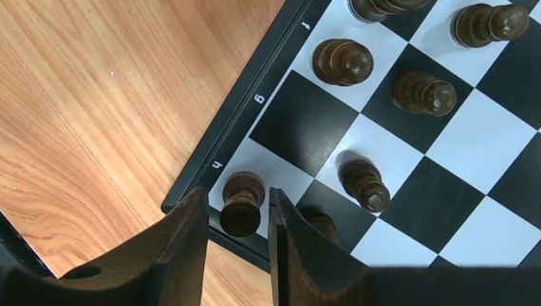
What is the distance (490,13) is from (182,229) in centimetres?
11.7

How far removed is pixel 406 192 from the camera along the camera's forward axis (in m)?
0.168

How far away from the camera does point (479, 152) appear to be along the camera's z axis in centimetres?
16.4

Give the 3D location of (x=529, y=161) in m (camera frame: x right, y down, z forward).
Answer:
(0.103, 0.004, 0.165)

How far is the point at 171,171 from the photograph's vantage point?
0.592ft

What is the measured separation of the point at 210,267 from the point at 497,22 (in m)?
0.151

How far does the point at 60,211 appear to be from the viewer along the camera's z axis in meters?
0.184

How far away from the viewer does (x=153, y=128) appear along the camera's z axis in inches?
6.91

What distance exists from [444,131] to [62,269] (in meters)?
0.181

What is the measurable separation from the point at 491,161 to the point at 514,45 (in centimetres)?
4.5

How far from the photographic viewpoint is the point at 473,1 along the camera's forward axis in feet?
0.493

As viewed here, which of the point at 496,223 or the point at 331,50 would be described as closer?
the point at 331,50

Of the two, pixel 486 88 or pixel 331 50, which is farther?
pixel 486 88

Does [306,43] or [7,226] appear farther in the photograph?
[7,226]

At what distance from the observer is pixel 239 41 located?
16.8 cm

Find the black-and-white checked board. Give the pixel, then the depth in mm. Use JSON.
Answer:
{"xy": [483, 139], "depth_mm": 163}

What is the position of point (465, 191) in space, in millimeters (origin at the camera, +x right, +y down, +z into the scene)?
(79, 15, 168)

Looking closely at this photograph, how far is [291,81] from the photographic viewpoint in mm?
156
